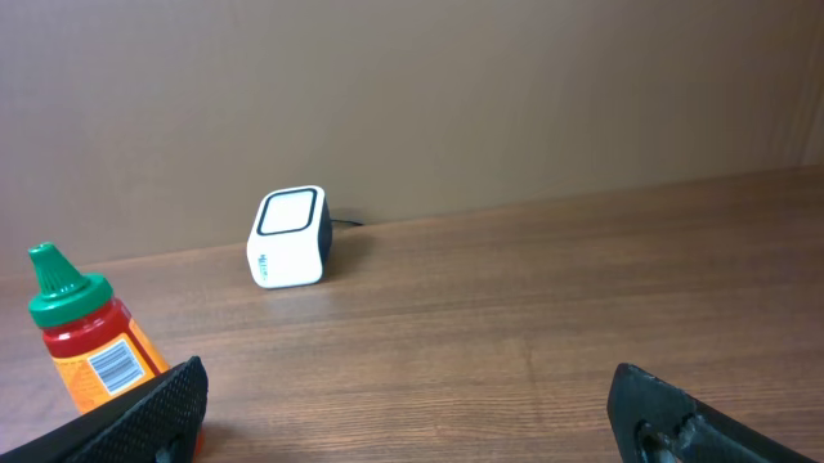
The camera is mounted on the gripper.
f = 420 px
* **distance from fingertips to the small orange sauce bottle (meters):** 0.138
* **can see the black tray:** nope
